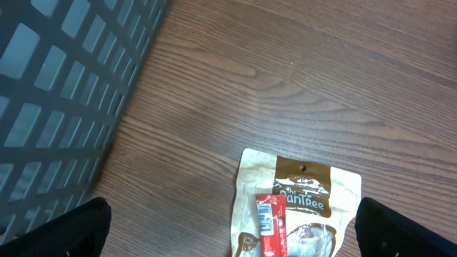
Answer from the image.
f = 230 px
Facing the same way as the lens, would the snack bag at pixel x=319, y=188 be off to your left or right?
right
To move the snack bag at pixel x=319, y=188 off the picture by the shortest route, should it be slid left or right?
right
